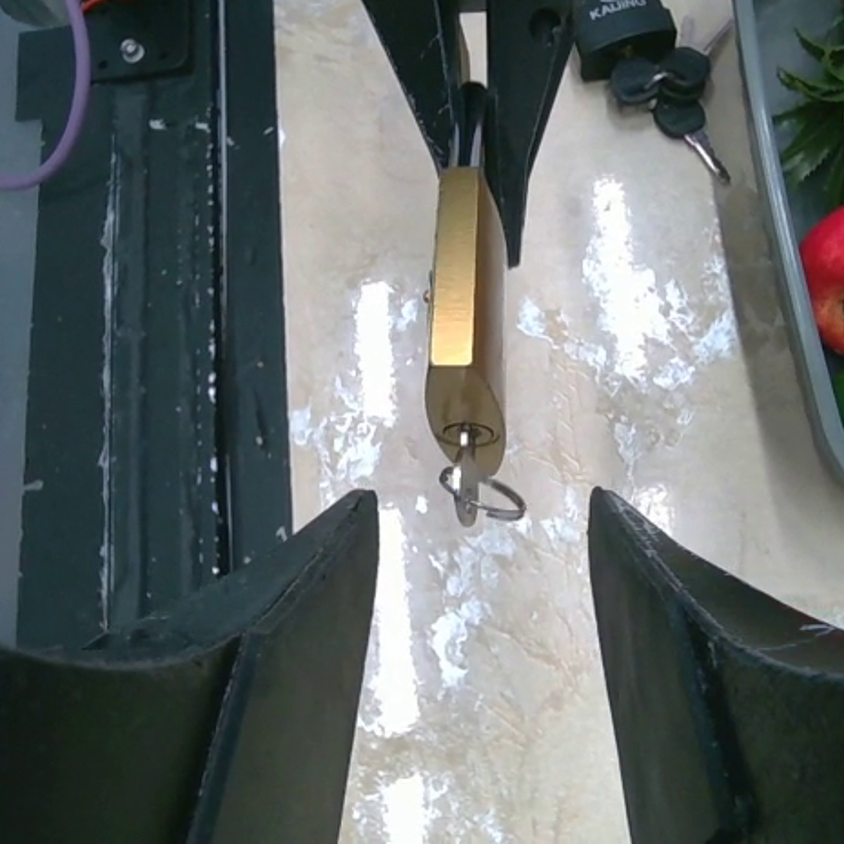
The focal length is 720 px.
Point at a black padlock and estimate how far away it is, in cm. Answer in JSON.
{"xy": [625, 19], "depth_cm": 39.5}
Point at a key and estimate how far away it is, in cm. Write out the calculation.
Location: (637, 77)
Edge pixels: (626, 104), (644, 58)
Size in the image = sqrt((644 - 626)^2 + (104 - 58)^2) = 49 px
True size: about 2.8 cm
Depth = focal length * true size / size in the image = 720 * 2.8 / 49 = 41.1 cm
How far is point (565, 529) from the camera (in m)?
0.37
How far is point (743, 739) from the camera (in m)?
0.06
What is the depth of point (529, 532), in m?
0.37
